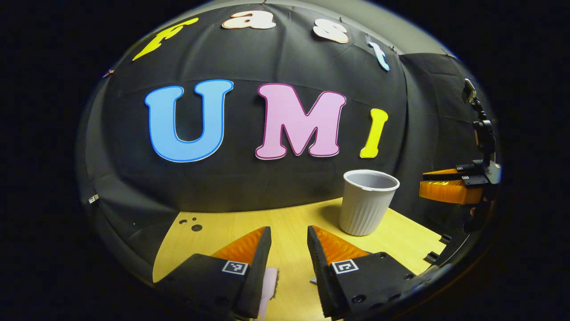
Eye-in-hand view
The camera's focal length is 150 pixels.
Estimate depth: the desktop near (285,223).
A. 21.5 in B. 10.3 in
A
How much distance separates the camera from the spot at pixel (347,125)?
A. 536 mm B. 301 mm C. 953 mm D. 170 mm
A
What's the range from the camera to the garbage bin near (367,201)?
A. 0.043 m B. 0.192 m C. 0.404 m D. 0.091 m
C
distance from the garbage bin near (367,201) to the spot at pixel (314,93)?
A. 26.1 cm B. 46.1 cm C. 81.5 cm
B
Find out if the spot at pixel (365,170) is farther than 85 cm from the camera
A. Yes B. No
B
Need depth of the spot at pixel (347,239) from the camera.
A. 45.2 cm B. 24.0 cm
A
